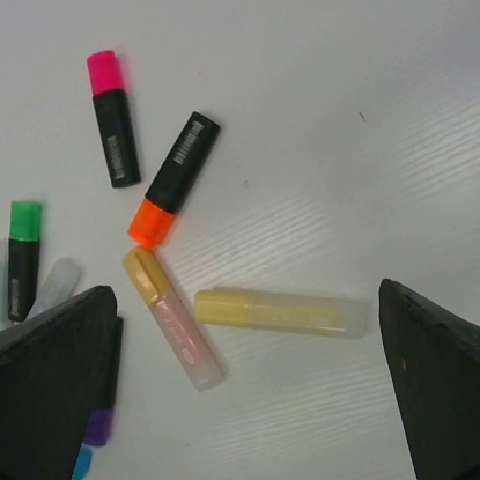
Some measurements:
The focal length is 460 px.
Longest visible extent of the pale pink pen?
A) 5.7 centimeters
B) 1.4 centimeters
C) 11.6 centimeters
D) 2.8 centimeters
C
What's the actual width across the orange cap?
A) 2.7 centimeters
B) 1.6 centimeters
A
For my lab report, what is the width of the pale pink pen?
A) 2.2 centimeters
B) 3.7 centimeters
A
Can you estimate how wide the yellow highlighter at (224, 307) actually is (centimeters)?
2.4 centimeters
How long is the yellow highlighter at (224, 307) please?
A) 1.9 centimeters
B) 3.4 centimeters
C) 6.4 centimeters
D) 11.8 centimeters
D
